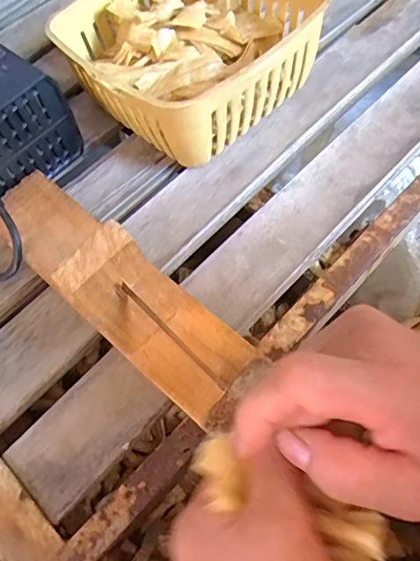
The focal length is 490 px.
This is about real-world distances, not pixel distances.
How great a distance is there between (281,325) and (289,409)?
0.170 metres

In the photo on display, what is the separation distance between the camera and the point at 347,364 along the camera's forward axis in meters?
0.184

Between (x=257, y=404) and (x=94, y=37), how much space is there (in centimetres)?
38.8

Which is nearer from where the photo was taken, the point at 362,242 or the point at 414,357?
the point at 414,357

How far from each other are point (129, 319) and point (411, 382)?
16.3 centimetres

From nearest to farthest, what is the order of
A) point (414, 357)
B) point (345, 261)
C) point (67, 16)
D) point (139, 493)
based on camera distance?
point (414, 357), point (139, 493), point (345, 261), point (67, 16)

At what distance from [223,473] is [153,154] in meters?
0.292

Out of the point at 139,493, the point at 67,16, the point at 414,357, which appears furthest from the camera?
the point at 67,16

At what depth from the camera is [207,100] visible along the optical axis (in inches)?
13.36

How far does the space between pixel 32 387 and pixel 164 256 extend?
13.1 cm

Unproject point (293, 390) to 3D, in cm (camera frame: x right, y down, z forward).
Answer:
(3.0, 4.0, 17.8)

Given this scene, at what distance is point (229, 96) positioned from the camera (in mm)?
358

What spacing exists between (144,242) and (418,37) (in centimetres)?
32.4

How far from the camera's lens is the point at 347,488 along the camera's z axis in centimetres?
18.9

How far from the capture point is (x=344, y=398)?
17.7cm

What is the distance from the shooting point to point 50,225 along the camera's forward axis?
0.372 metres

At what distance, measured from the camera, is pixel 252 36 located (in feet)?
1.371

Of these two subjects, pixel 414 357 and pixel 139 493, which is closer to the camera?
pixel 414 357

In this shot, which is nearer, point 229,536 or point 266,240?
point 229,536

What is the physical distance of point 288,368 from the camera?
7.15 inches

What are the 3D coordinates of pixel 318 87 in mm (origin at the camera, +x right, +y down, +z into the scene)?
(98, -175, 441)

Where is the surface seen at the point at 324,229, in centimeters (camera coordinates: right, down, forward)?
(8.7, -3.9, 37.4)

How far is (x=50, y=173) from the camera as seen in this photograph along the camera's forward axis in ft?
1.381
